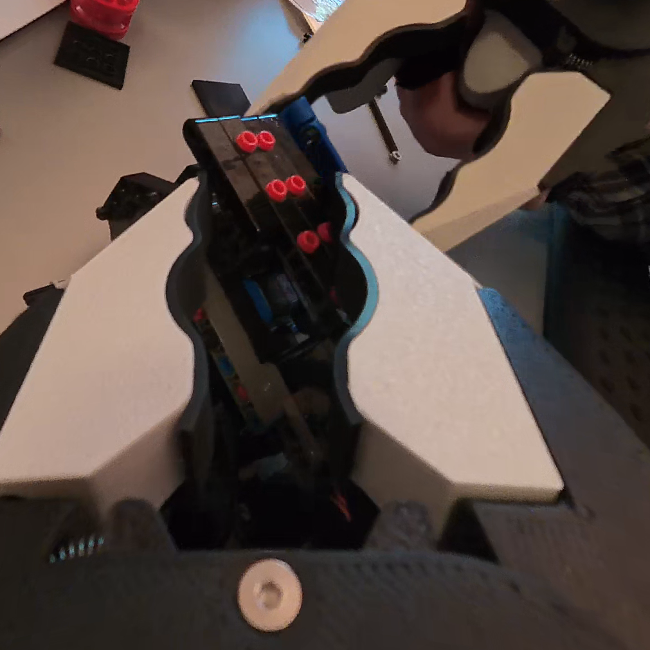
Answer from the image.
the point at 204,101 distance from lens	25.7 cm.
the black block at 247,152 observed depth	13.2 cm.
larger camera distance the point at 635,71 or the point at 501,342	The point at 635,71.
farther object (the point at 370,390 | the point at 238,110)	The point at 238,110.
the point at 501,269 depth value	36.0 cm.
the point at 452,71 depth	21.3 cm.
